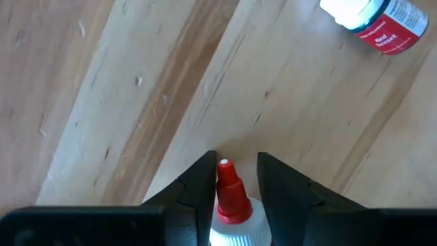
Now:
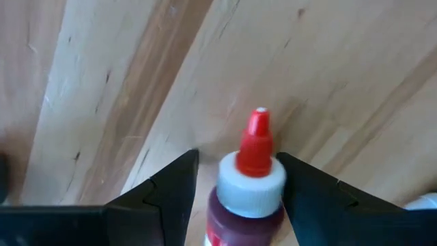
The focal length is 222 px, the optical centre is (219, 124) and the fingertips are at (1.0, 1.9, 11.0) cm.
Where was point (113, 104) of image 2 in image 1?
[111, 177]
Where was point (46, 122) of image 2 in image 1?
[45, 199]
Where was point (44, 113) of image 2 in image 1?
[45, 190]
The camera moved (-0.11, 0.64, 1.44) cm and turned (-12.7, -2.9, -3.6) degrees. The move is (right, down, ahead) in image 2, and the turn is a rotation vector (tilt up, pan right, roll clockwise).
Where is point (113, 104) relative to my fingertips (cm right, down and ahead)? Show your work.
In image 1: (111, 177)
Lens distortion: small
Without the rotation = (111, 177) rotated by (12.7, 2.9, 3.6) degrees = (126, 120)
Parallax in y = 120 - 104 = 16 px
Pixels from centre = 120 - 124 = -4 px
Depth = (focal length · move down - pixels from centre · move ahead) / parallax = (222 · 0.64 - (-4) · 1.44) / 16 = (142.08 - (-5.76)) / 16 = 147.84 / 16 = 9.2 cm
Right of the camera = (x - centre x) · depth / focal length = (113 - 219) · 9.2 / 222 = -4.4 cm
Down from the camera = (y - centre y) · depth / focal length = (104 - 124) · 9.2 / 222 = -0.8 cm
Offset = (right, down, depth) - fingertips = (-4.4, -0.8, 9.2) - (1.0, 1.9, 11.0) = (-5.4, -2.7, -1.8) cm
Between the fingers? no
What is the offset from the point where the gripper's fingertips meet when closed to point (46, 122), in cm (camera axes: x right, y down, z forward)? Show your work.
In image 1: (45, 199)
Lens distortion: small
Without the rotation = (45, 199) rotated by (12.7, 2.9, 3.6) degrees = (67, 136)
Parallax in x = 67 - 46 = 21 px
Pixels from centre = 67 - 219 = -152 px
Depth = (focal length · move right - pixels from centre · move ahead) / parallax = (222 · (-0.11) - (-152) · 1.44) / 21 = (-24.42 - (-218.88)) / 21 = 194.46 / 21 = 9.3 cm
Right of the camera ≈ -7.4 cm
Down from the camera ≈ -0.1 cm
Offset = (right, down, depth) - fingertips = (-7.4, -0.1, 9.3) - (1.0, 1.9, 11.0) = (-8.4, -2.0, -1.7) cm
Between the fingers? no
